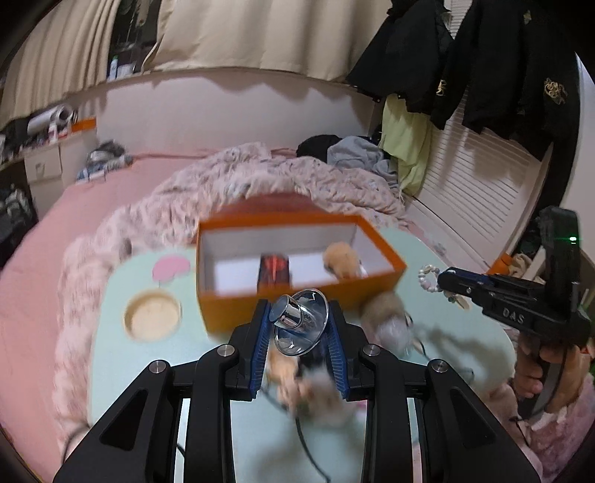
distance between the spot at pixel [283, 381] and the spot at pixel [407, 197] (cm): 112.6
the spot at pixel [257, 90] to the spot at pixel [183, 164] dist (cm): 59.9
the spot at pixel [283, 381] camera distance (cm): 18.3
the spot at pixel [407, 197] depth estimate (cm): 106.3
